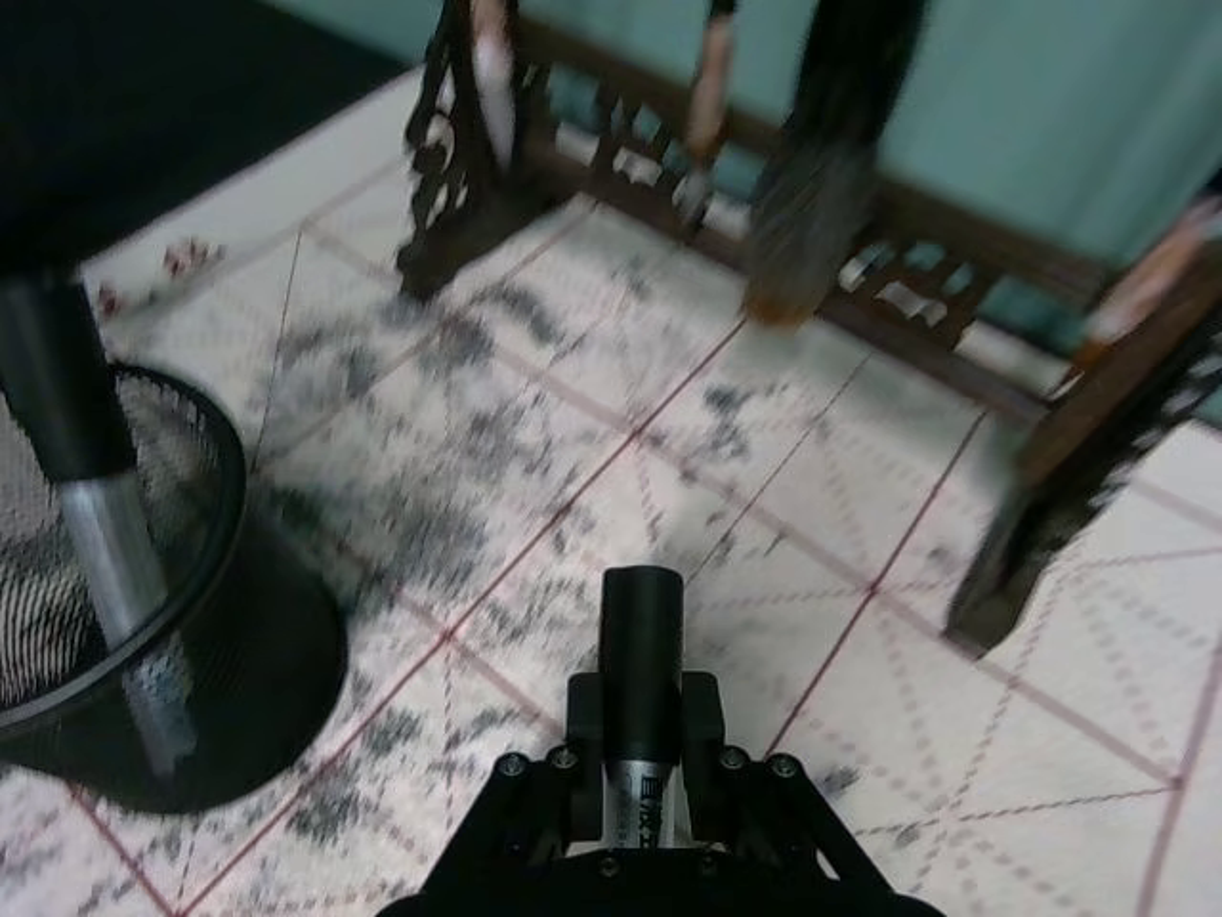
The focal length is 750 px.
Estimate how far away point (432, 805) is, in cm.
21.1
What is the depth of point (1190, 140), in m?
0.25
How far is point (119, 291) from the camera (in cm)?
32.3
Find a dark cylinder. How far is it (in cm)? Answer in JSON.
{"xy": [642, 597], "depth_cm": 16.7}
